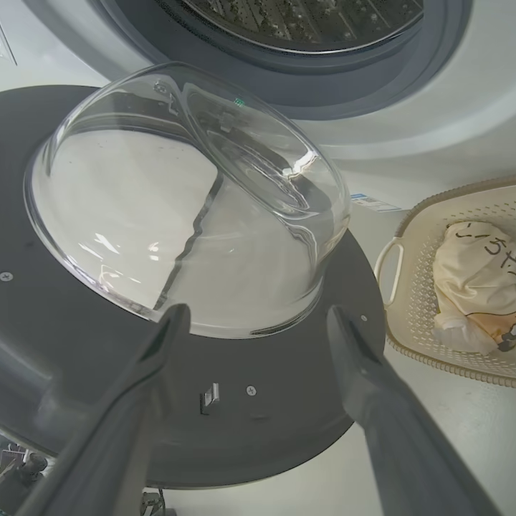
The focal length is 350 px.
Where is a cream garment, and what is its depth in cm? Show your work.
Pixel: (479, 272)
Edges: (483, 221), (488, 354)
Span in pixels = sqrt((488 - 483)^2 + (354 - 221)^2) = 133 px
True span ≈ 18.3 cm
Depth = focal length * true span / span in pixels = 350 * 18.3 / 133 = 48.2 cm
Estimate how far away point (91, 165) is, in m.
0.248
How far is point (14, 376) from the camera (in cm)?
20.1
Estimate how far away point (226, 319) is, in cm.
26.6
